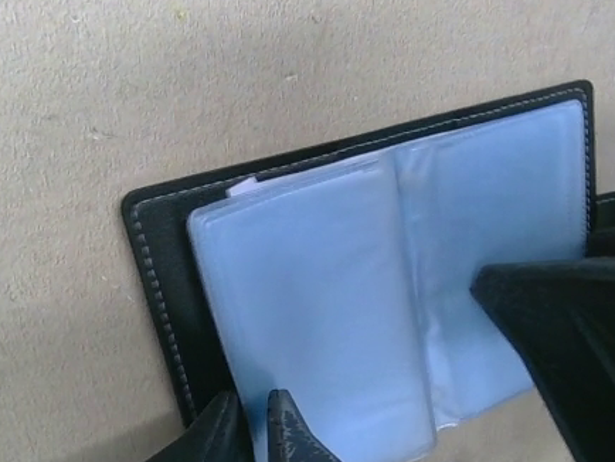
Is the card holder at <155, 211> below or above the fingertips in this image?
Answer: Above.
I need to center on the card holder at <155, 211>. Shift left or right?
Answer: Left.
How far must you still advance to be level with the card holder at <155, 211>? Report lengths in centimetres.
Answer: 2.7 centimeters.
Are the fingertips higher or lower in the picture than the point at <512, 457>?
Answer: Higher.
